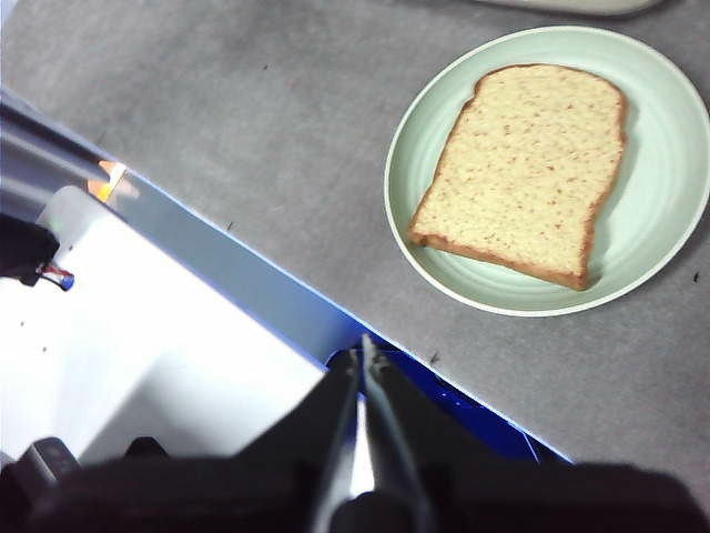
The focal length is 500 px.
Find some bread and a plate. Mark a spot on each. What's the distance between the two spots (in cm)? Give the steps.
Bread: at (526, 167), depth ≈ 32.1 cm
Plate: at (665, 210), depth ≈ 29.5 cm
Offset across the image ≈ 7.9 cm
Depth offset = 32.1 − 29.5 = 2.6 cm
Straight-line distance = √(offset across the image² + depth offset²) = √(7.9² + 2.6²) = 8.3 cm
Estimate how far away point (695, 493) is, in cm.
26.2
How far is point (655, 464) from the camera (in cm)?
27.3
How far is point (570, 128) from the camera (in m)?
0.319
